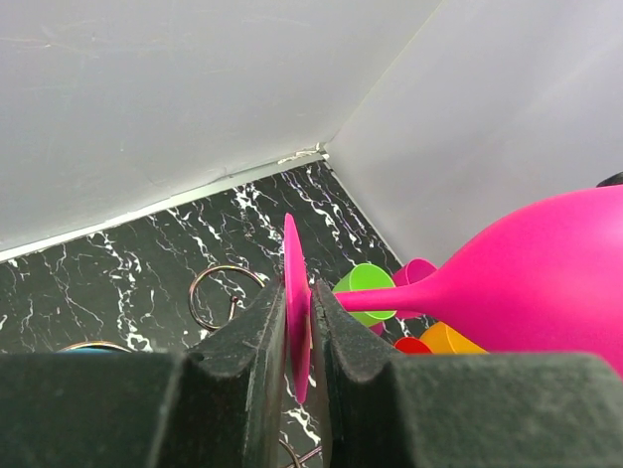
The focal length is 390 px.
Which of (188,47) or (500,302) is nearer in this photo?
(500,302)

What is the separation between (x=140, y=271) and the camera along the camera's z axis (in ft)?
1.85

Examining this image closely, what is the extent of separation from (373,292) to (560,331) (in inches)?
2.80

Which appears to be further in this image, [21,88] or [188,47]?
[188,47]

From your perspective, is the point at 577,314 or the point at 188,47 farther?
the point at 188,47

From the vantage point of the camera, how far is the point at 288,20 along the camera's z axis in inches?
20.55

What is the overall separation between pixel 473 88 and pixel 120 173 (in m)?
0.60

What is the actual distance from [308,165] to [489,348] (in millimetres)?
746

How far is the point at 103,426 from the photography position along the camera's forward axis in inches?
1.16

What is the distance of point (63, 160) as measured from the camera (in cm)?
45.6

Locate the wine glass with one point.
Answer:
[549,282]

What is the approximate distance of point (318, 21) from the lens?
56.2 cm

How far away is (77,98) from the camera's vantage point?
40.4cm

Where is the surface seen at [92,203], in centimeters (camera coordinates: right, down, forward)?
(-31.5, -4.4, 55.1)

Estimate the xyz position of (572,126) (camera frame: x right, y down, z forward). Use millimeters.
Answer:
(412, -169, 617)

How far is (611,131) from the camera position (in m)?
0.59

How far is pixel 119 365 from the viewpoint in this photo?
3.3 cm

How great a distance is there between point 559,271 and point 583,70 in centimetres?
60.4
